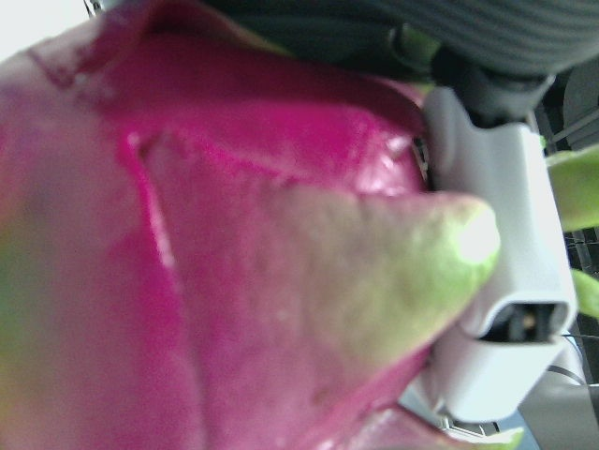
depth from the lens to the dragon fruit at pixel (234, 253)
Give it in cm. It's 7.3 centimetres away.
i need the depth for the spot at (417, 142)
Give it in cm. Roughly 8.6 centimetres from the viewpoint.
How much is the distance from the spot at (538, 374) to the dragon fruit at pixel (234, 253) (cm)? My estimate is 6.6 centimetres.
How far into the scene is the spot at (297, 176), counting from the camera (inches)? The camera is 3.0 inches from the spot at (297, 176).
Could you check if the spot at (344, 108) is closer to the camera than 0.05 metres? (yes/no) No.
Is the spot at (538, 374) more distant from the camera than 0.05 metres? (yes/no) Yes.
